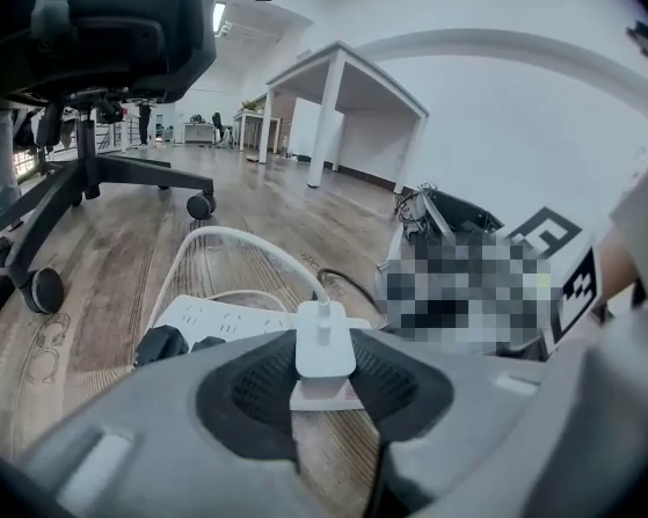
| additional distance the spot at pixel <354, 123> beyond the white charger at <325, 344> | 151.9 centimeters. |
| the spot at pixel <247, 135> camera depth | 343.8 centimeters. |
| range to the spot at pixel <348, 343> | 9.5 centimeters. |
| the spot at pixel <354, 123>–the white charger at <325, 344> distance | 219.7 centimeters. |
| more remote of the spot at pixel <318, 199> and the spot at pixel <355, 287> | The spot at pixel <318, 199>. |
